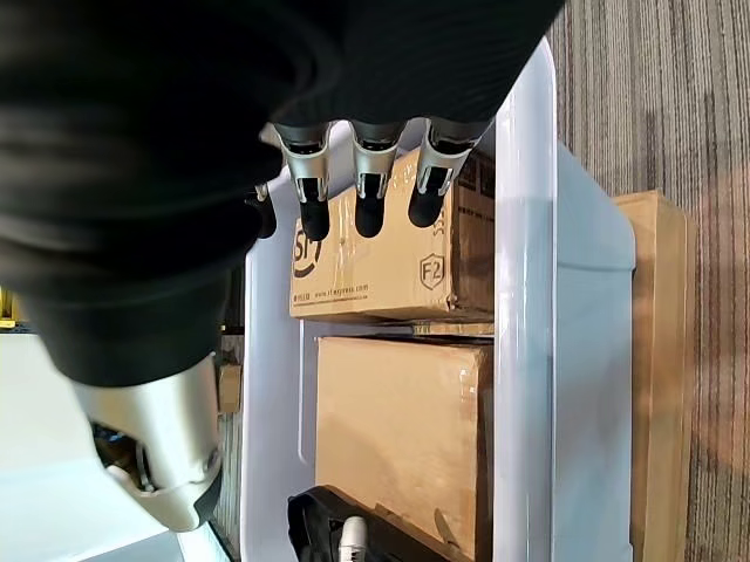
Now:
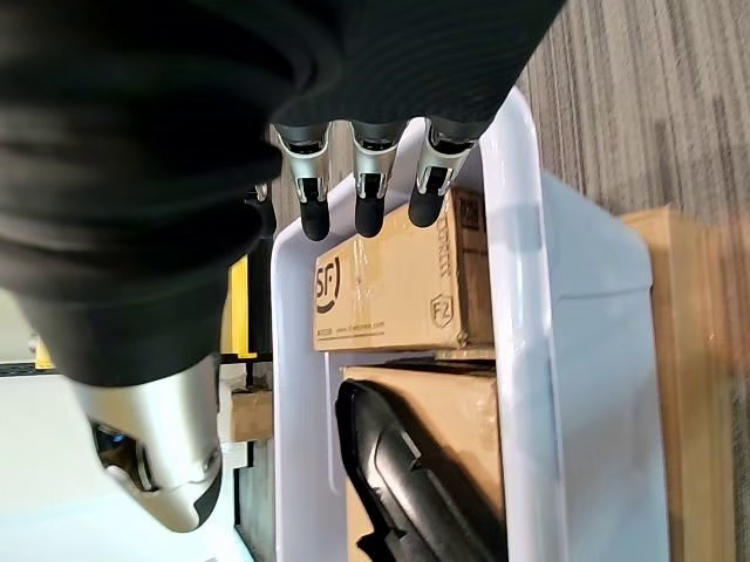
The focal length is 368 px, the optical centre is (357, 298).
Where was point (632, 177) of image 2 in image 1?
[618, 166]
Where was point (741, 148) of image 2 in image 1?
[726, 144]
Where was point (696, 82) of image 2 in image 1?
[690, 75]
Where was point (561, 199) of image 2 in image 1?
[565, 162]
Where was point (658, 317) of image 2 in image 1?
[637, 299]
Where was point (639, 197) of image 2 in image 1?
[623, 186]
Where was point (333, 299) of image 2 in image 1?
[313, 262]
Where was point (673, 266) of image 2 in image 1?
[657, 249]
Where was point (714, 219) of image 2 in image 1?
[693, 212]
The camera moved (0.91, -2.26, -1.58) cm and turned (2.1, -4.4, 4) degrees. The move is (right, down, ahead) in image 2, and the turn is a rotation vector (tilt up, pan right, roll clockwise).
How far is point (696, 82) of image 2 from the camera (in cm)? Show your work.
Match in image 1: (690, 75)
Lens distortion: small
Corrected for the turn = (690, 75) rotated by (-2.1, 4.4, -4) degrees = (719, 53)
Disparity in y = 53 - 82 = -29 px
Pixels from centre = 53 - 298 = -245 px
Depth = (focal length * move down - pixels from centre * move ahead) / disparity = (368 * (-2.26) - (-245) * (-1.58)) / (-29) = (-831.68 - 387.1) / (-29) = -1218.78 / (-29) = 42.0 cm
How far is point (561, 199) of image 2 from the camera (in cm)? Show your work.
Match in image 1: (565, 162)
Lens distortion: small
Corrected for the turn = (565, 162) rotated by (-2.1, 4.4, -4) degrees = (591, 156)
Disparity in y = 156 - 199 = -43 px
Pixels from centre = 156 - 298 = -142 px
Depth = (focal length * move down - pixels from centre * move ahead) / disparity = (368 * (-2.26) - (-142) * (-1.58)) / (-43) = (-831.68 - 224.36) / (-43) = -1056.04 / (-43) = 24.6 cm
